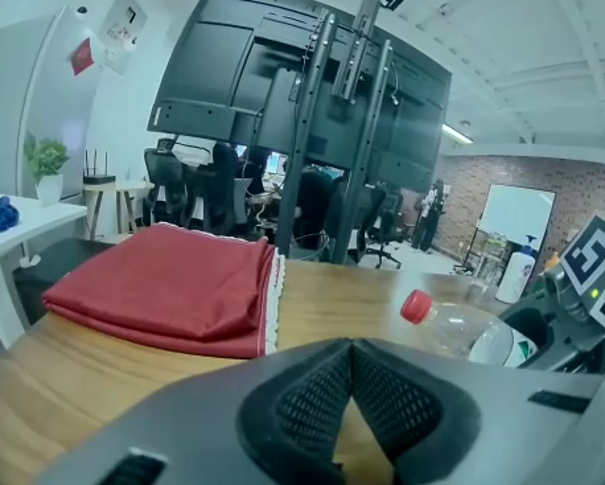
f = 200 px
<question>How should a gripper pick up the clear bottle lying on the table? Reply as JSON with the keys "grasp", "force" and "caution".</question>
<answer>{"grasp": "close the jaws across the middle of the body", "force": "light", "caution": "it may roll or crumple if pushed or squeezed too hard"}</answer>
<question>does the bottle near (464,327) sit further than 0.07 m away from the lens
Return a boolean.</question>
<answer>True</answer>
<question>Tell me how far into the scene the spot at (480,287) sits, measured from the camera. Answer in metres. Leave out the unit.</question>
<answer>0.459</answer>
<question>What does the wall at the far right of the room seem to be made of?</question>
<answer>It seems to be made of brick.</answer>
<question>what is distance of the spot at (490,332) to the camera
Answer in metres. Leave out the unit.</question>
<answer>0.122</answer>
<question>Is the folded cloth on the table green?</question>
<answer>No, the folded cloth is red.</answer>
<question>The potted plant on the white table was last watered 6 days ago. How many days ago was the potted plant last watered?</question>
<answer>It was last watered 6 days ago.</answer>
